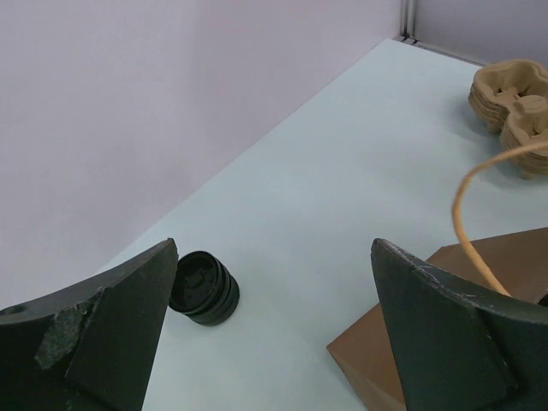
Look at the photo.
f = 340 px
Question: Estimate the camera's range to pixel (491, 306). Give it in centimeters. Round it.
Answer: 7 centimeters.

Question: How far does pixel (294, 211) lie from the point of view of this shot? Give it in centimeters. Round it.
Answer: 60 centimeters.

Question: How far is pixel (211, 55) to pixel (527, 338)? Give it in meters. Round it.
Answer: 0.59 meters.

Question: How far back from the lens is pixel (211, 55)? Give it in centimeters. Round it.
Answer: 56 centimeters.

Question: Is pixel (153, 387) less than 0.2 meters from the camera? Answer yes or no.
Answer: No.

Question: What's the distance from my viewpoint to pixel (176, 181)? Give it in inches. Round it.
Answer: 25 inches.

